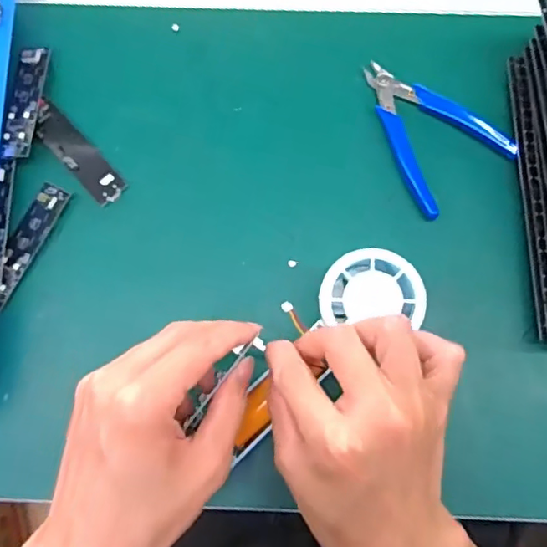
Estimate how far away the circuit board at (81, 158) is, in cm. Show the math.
Edges: (39, 114), (119, 199)
True size: about 8.1 cm
Apparent size = sqrt((119 - 39)^2 + (199 - 114)^2) = 117 px
Focal length: about 550 px
Distance from the camera = focal length * true size / apparent size = 550 * 8.1 / 117 = 38.1 cm
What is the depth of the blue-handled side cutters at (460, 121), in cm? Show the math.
Edges: (365, 68), (516, 158)
True size: about 12.3 cm
Apparent size = sqrt((516 - 365)^2 + (158 - 68)^2) = 176 px
Distance from the camera = focal length * true size / apparent size = 550 * 12.3 / 176 = 38.4 cm
